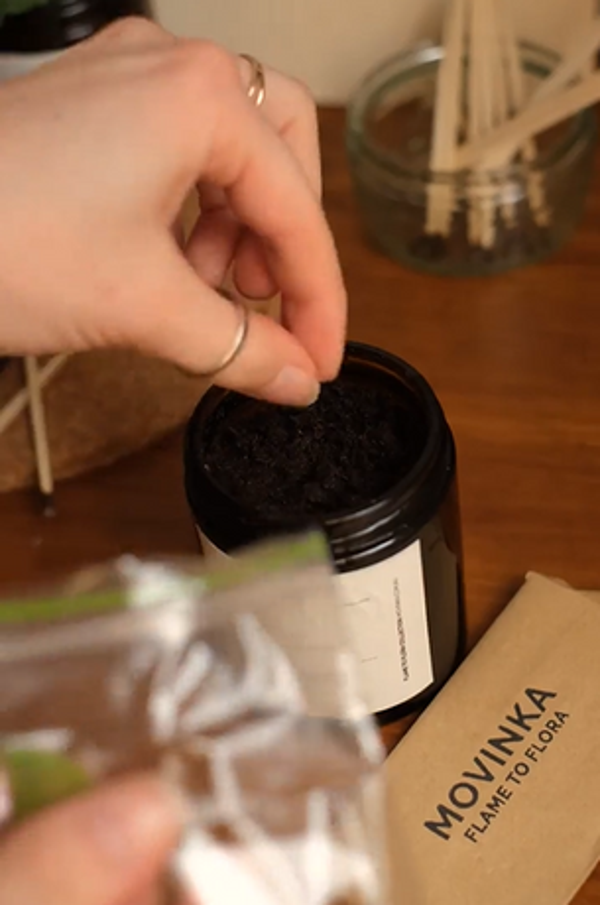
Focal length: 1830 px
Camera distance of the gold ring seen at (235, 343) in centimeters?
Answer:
44.3
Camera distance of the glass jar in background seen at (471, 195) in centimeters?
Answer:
63.4
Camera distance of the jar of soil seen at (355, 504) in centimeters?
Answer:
46.8
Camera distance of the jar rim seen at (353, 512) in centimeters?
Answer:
45.7
